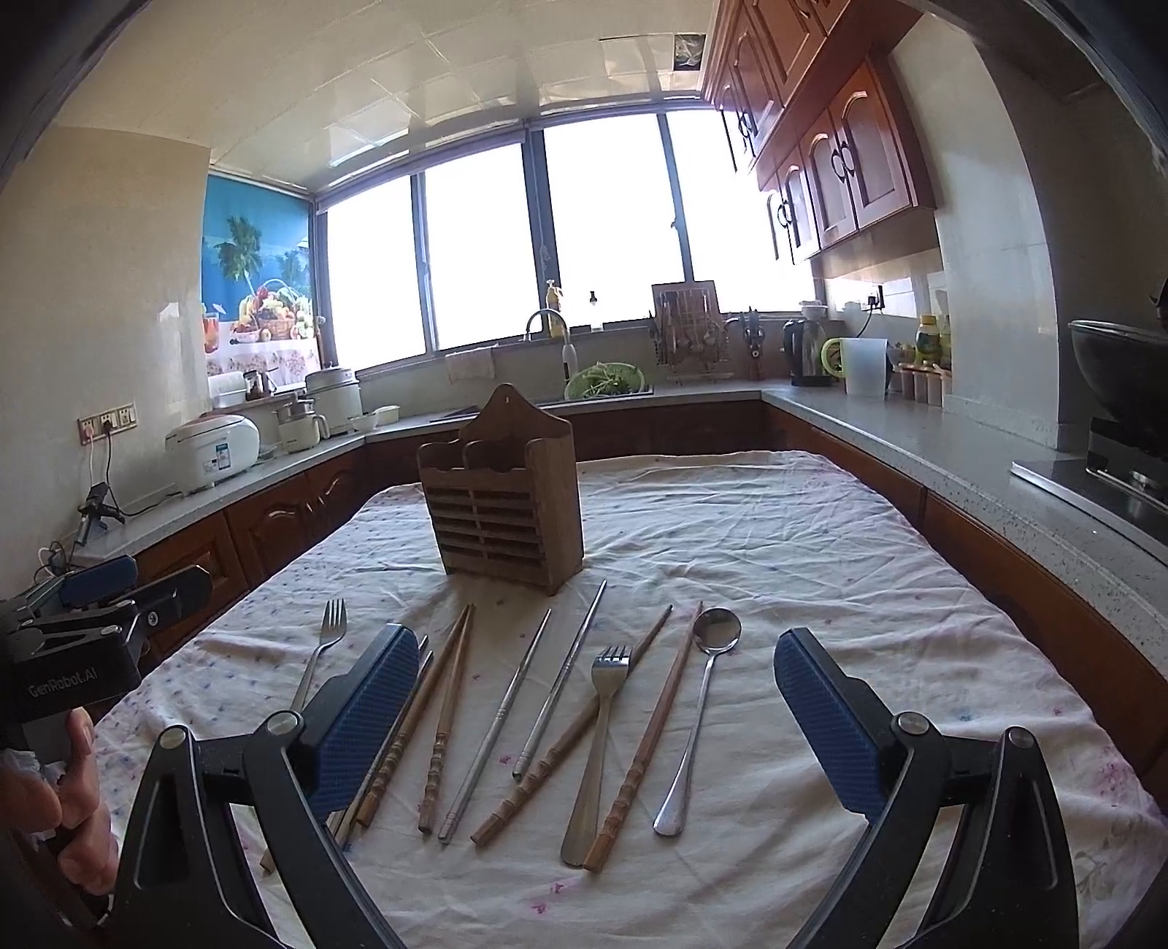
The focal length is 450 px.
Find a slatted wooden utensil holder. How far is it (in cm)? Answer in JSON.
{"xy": [501, 489], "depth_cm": 39.3}
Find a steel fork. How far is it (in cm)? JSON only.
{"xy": [610, 667], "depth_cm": 27.8}
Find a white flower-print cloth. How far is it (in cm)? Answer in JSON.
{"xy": [780, 539], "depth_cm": 44.6}
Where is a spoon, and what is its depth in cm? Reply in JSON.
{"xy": [715, 631], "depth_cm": 30.2}
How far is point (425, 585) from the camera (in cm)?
44.7
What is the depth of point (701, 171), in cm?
175.1
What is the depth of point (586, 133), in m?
1.745
